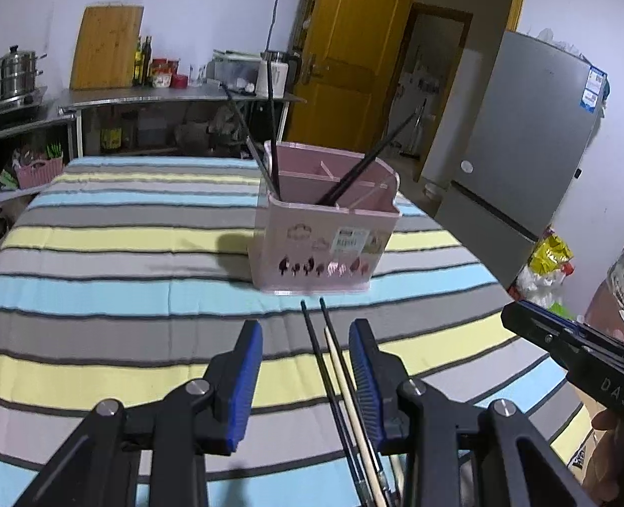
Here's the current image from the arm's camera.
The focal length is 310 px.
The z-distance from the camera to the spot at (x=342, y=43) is 1.50 m.
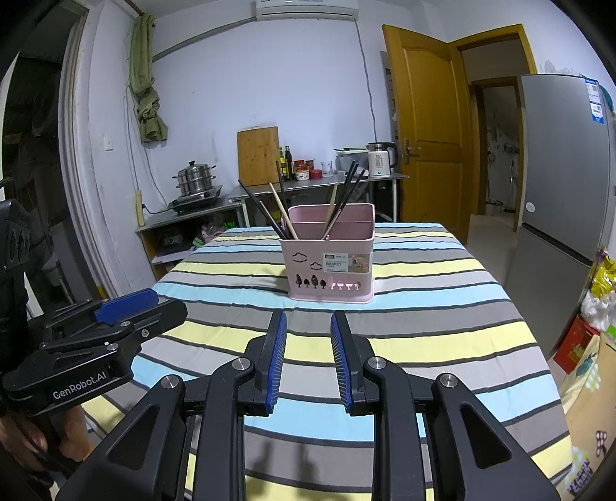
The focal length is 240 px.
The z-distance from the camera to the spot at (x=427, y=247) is 0.50 m.
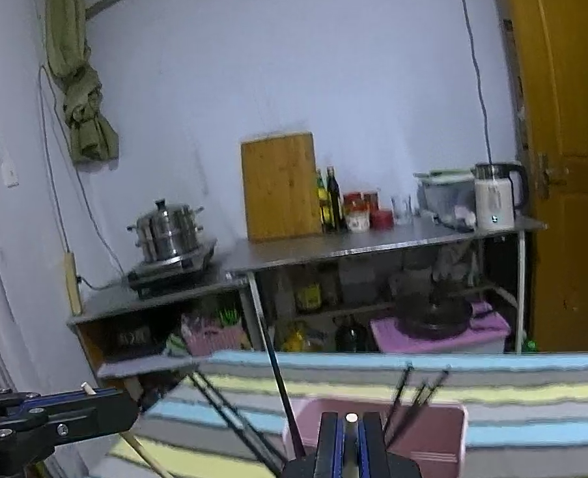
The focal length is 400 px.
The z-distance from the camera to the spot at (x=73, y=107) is 1.48 m.
